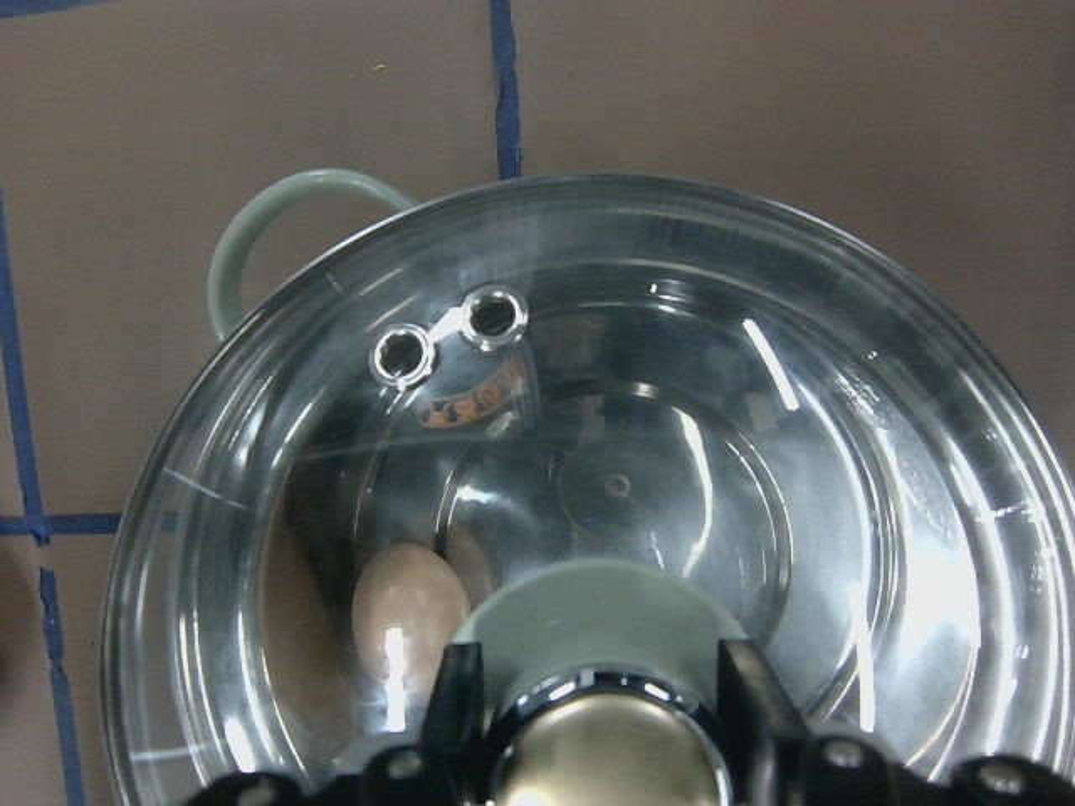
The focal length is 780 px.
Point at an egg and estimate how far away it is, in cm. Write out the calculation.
Location: (409, 605)
Opposite edges: (374, 677), (433, 553)
Apparent size = √((433 − 374)² + (677 − 553)²) = 137 px
True size ≈ 4.5 cm
Distance = focal length × true size ÷ apparent size = 780 × 4.5 ÷ 137 = 25.6 cm
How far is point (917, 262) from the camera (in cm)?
30.6
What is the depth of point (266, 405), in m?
0.206
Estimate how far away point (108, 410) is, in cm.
35.8
